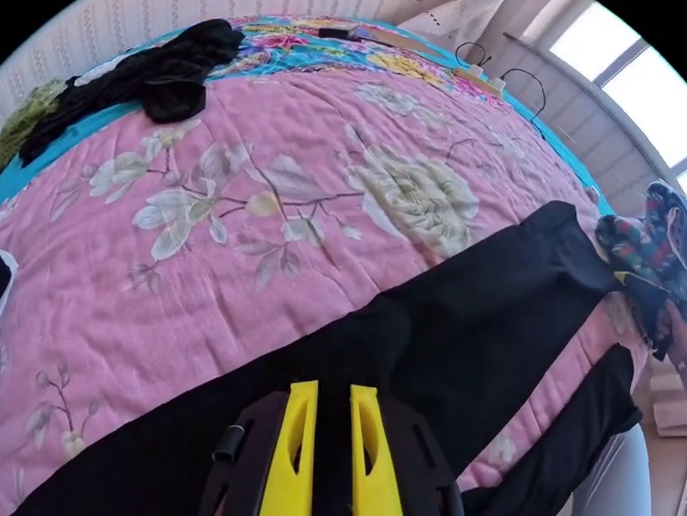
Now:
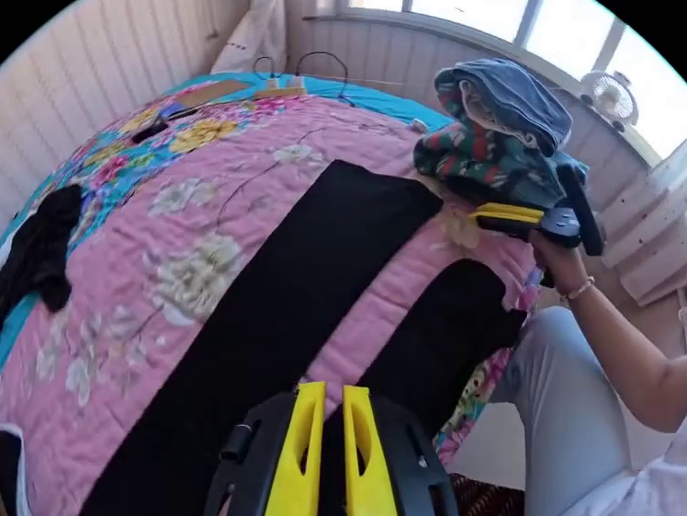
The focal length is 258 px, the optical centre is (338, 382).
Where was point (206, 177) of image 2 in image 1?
[427, 105]
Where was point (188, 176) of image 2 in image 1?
[404, 91]
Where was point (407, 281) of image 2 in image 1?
[596, 337]
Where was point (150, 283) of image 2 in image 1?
[348, 158]
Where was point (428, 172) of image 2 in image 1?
[605, 244]
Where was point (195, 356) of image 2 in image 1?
[415, 287]
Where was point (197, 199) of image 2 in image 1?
[420, 117]
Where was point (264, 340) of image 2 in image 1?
[502, 321]
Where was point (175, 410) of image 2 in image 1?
[363, 349]
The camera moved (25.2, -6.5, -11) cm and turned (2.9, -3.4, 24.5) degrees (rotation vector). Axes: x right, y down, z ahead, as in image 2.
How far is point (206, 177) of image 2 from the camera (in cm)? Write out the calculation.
Match in image 1: (427, 105)
Lens distortion: too large to triangulate
Depth by eye ≈ 42.5 cm
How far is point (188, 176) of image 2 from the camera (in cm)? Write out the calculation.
Match in image 1: (404, 91)
Lens distortion: too large to triangulate
Depth by eye ≈ 42.6 cm
